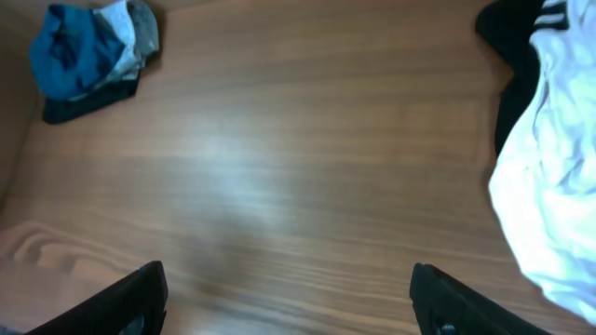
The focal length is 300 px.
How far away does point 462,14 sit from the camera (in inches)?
18.88

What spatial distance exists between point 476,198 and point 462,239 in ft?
0.20

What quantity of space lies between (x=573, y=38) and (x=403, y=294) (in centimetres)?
40.7

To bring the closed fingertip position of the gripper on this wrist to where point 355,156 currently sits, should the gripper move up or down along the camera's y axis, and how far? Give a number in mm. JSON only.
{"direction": "up", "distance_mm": 51}

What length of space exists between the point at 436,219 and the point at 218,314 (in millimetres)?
377

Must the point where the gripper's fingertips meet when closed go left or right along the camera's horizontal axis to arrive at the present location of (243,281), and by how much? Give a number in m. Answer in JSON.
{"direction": "left", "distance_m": 0.085}

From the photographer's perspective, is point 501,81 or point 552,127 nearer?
point 552,127

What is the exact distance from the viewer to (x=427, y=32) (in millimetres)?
493

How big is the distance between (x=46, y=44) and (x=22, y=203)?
0.40m

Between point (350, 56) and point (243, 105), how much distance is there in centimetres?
22.0

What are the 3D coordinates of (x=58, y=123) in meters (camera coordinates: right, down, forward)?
(-0.627, -0.115, 0.791)

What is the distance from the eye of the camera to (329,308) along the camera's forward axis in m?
0.44

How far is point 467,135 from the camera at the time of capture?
0.43 m

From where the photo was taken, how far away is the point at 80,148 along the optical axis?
2.416ft

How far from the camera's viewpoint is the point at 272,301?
0.47 metres

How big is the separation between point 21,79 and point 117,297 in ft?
3.49

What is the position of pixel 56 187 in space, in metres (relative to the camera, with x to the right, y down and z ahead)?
(-0.585, 0.051, 0.732)

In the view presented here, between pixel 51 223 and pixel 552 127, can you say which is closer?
pixel 552 127

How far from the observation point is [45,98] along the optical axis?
83.7cm

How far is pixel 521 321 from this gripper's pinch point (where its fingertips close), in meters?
0.06

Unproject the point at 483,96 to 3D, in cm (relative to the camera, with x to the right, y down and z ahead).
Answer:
(27.6, -10.3, 43.8)

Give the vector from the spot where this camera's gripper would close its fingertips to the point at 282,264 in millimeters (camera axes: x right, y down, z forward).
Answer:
(-20, 122, 388)

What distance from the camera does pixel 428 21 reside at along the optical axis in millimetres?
497

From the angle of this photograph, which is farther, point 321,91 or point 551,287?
point 321,91

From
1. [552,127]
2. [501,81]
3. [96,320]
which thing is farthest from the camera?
[501,81]

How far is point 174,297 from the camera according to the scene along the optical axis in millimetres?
539

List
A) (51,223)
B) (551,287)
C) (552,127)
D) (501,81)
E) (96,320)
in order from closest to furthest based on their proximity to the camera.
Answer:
1. (96,320)
2. (551,287)
3. (552,127)
4. (501,81)
5. (51,223)
